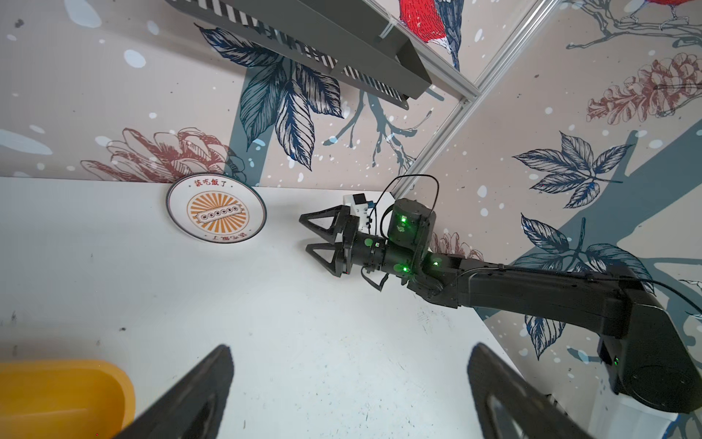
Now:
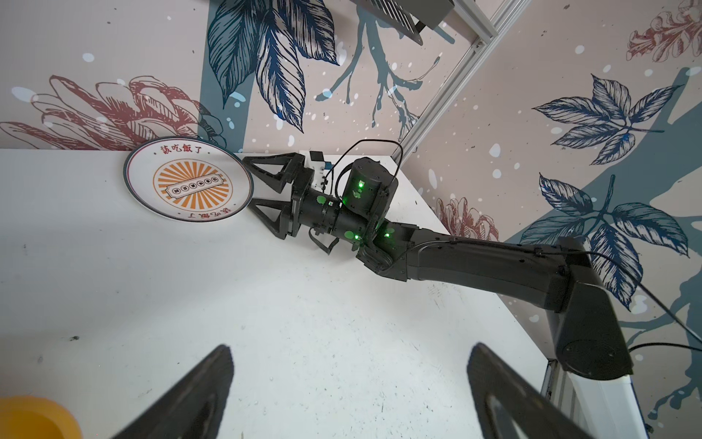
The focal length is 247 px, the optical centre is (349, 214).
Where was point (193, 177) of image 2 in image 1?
[218, 206]
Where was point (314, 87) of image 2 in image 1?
[323, 135]
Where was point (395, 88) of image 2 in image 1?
[392, 135]
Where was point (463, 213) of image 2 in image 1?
[456, 247]
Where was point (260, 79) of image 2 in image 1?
[278, 129]
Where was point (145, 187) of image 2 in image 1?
[180, 213]
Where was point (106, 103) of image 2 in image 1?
[159, 147]
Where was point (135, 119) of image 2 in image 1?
[178, 159]
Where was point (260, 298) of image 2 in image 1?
[266, 310]
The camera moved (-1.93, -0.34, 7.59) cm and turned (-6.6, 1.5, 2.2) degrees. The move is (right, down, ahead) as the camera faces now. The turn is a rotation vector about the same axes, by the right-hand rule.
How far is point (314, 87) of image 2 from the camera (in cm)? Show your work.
In image 1: (323, 135)
Lens distortion: small, but non-square pixels can throw off triangulation
Depth: about 53.1 cm
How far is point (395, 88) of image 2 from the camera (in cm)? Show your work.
In image 1: (392, 135)
Lens distortion: small, but non-square pixels can throw off triangulation
Depth: about 66.3 cm
